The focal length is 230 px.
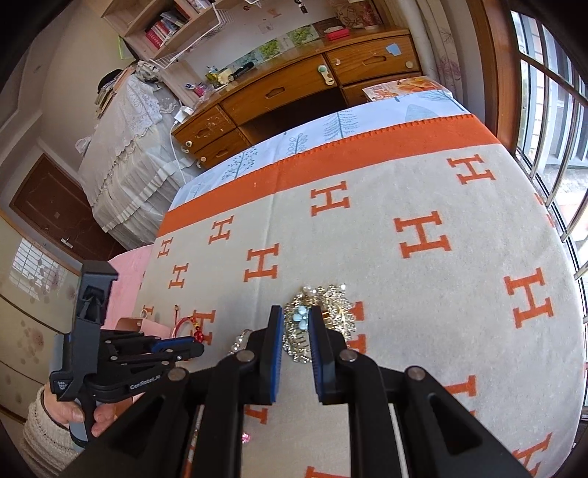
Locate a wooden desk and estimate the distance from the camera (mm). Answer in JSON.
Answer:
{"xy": [294, 88], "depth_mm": 715}

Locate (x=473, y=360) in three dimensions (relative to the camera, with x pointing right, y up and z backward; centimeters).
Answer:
(13.2, -7.8, -11.2)

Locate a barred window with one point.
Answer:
(551, 110)

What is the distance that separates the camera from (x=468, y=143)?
192mm

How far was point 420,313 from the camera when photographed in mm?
153

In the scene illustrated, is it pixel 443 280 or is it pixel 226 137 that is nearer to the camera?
pixel 443 280

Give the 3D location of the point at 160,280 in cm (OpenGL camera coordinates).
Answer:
(-24.7, -5.0, -36.1)

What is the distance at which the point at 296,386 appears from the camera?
0.558 ft

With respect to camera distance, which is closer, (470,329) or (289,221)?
(470,329)

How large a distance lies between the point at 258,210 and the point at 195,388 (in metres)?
0.268

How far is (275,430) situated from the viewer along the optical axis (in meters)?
0.155

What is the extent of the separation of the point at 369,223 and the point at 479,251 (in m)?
0.112

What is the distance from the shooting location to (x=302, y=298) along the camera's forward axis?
205mm

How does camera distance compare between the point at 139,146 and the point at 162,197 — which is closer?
the point at 139,146

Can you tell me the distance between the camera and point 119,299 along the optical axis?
747 millimetres

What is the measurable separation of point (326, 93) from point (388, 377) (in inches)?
38.03

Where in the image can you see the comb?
(323, 313)

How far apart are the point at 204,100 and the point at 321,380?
133.1 centimetres

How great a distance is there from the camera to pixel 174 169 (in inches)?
42.32

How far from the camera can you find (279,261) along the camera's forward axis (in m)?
0.246
